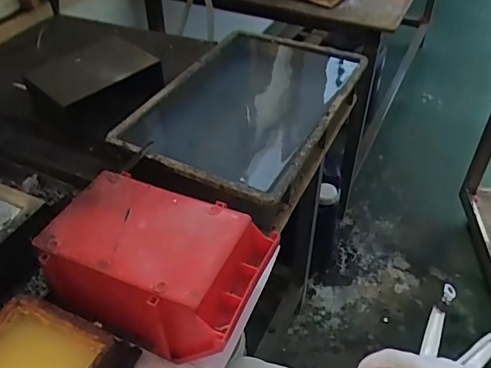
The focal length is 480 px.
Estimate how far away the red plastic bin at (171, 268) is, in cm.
56.1
